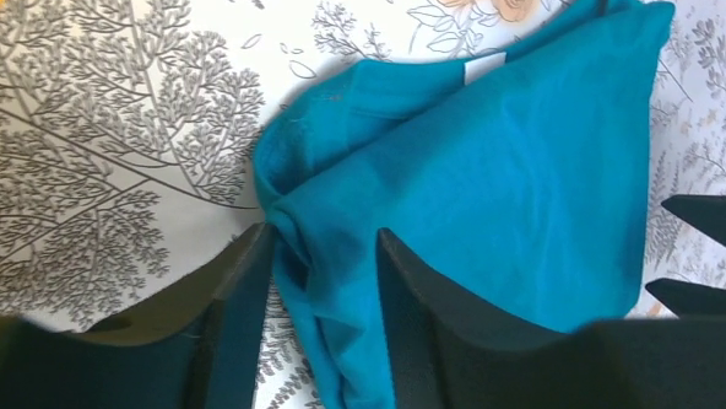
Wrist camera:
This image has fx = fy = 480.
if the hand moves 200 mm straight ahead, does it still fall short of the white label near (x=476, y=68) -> No
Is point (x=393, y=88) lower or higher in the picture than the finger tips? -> Higher
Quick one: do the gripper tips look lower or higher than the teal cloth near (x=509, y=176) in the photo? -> Lower
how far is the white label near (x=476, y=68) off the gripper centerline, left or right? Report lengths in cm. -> Right: 6.7 cm
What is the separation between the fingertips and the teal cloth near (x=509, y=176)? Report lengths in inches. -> Around 3.9 in
